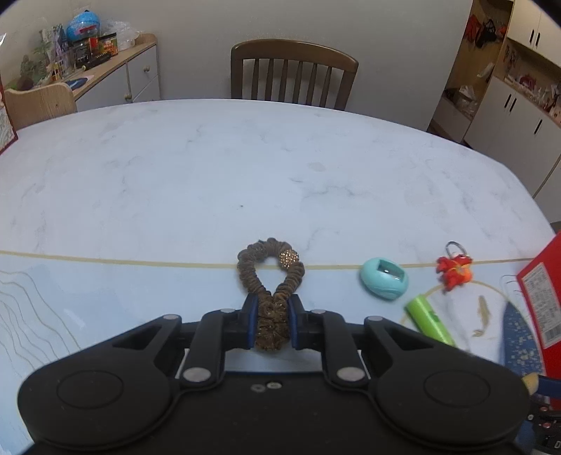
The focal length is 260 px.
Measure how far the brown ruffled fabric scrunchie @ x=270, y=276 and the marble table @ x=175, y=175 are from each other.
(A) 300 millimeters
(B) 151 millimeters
(B) 151 millimeters
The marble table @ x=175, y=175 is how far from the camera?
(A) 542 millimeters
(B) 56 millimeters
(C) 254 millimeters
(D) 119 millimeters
(C) 254 millimeters
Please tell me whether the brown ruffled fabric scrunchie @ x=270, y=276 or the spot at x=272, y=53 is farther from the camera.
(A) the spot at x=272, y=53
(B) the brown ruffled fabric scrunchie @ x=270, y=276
(A) the spot at x=272, y=53
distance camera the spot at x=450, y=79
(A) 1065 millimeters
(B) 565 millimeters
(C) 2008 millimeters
(C) 2008 millimeters
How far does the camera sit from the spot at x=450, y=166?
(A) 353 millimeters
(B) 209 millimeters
(A) 353 millimeters
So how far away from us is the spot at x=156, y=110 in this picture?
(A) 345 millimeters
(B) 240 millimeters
(A) 345 millimeters
